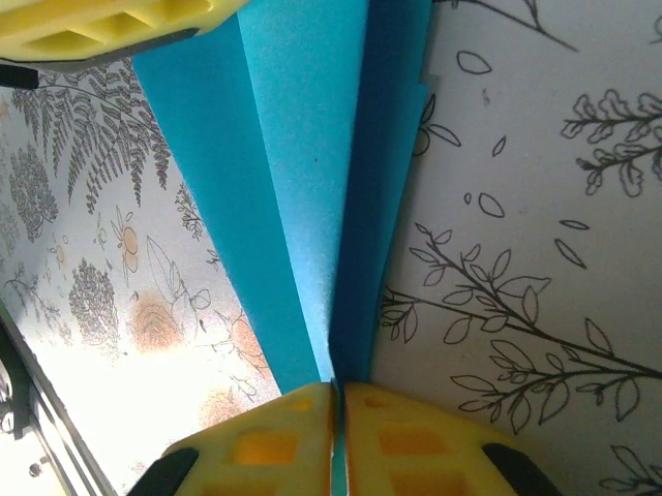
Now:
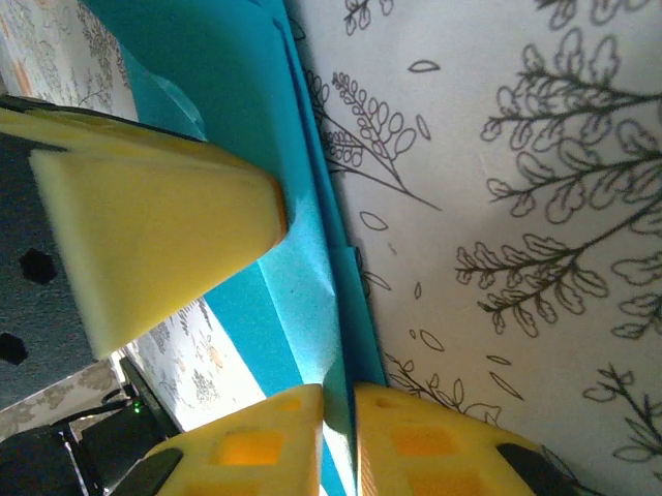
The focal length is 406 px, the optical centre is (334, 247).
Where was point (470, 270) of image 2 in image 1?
[584, 121]
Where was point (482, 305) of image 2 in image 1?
[582, 162]
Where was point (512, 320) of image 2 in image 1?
[614, 178]
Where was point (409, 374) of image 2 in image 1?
[439, 247]
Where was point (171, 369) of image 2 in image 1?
[38, 261]
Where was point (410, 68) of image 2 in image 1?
out of view
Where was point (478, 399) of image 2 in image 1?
[525, 271]
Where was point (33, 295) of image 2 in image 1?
out of view
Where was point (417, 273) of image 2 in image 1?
[508, 126]
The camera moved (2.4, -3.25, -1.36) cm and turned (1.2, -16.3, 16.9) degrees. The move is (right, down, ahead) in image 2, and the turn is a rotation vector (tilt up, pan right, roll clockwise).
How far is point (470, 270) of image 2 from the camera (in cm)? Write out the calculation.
Match in image 1: (584, 121)
Lens distortion: small
Corrected for the turn = (584, 121) rotated by (-1.2, 16.3, -16.9) degrees = (713, -2)
Parallax in y = -2 − 270 = -272 px
Pixels from centre = -2 − 247 = -249 px
Depth = (focal length × move down − pixels from centre × move ahead) / parallax = (406 × (-3.25) − (-249) × (-1.36)) / (-272) = (-1319.5 − 338.64) / (-272) = -1658.14 / (-272) = 6.1 cm
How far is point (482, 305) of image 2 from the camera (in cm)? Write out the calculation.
Match in image 1: (582, 162)
Lens distortion: small
Corrected for the turn = (582, 162) rotated by (-1.2, 16.3, -16.9) degrees = (727, 46)
Parallax in y = 46 − 305 = -259 px
Pixels from centre = 46 − 247 = -201 px
Depth = (focal length × move down − pixels from centre × move ahead) / parallax = (406 × (-3.25) − (-201) × (-1.36)) / (-259) = (-1319.5 − 273.36) / (-259) = -1592.86 / (-259) = 6.2 cm
